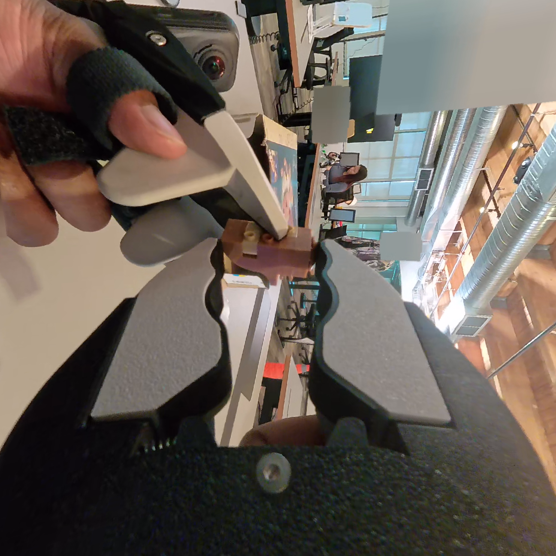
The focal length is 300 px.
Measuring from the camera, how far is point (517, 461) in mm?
58

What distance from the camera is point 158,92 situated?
0.106m

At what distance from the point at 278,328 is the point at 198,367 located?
4.854 meters

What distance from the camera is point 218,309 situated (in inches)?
4.05

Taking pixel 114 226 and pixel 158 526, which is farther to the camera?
pixel 114 226

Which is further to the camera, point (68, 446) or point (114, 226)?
point (114, 226)

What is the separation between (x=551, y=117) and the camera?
3.422m

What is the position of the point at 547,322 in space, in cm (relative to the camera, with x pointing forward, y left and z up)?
(340.3, -294.3, -47.4)

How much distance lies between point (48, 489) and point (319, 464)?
0.045 m

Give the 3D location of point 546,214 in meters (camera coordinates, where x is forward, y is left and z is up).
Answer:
(2.743, -2.399, 0.577)

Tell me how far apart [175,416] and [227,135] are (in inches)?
3.91

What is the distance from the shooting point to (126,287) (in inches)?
10.97

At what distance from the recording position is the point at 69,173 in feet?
0.384

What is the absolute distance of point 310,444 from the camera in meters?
0.113

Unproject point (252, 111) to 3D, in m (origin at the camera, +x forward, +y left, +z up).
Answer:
(0.598, 0.053, 0.341)

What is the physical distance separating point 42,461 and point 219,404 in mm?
36

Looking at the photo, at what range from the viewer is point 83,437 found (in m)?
0.058

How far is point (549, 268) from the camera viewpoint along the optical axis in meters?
3.750

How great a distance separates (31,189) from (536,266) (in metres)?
4.922

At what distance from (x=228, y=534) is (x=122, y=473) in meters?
0.020
